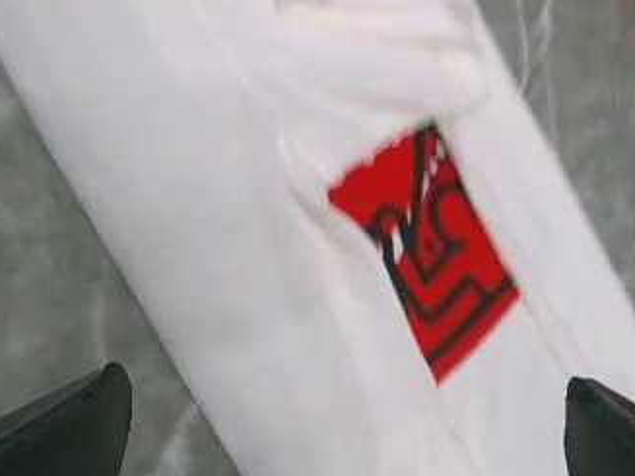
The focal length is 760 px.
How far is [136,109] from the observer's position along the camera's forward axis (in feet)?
1.108

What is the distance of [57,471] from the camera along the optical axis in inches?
4.62

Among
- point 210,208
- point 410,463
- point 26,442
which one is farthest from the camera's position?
point 410,463

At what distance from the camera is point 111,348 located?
31.5 cm

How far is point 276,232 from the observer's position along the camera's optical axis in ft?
1.184

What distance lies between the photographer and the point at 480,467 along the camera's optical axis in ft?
1.334

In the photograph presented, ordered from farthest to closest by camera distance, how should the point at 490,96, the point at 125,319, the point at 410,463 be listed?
1. the point at 490,96
2. the point at 410,463
3. the point at 125,319

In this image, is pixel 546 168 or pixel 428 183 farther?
pixel 546 168

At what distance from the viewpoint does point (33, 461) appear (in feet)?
0.361

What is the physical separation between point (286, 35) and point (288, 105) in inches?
1.43

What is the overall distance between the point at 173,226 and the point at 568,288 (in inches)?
10.35

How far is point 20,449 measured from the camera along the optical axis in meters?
0.106

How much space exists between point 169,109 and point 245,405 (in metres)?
0.135

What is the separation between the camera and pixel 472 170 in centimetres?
44.5

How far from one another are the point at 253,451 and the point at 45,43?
192 millimetres

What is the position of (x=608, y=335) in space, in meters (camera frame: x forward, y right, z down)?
(0.486, 0.193, 0.064)

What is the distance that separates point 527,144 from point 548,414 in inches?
6.61

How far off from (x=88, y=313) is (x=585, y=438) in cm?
23.1

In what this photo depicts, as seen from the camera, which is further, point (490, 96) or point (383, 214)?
point (490, 96)

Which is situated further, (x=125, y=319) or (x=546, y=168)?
(x=546, y=168)

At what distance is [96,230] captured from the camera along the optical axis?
0.322 meters

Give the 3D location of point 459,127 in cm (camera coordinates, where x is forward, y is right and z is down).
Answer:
(44.5, 8.3, -6.4)

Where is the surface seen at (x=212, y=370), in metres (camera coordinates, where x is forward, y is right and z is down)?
(0.333, -0.045, 0.058)
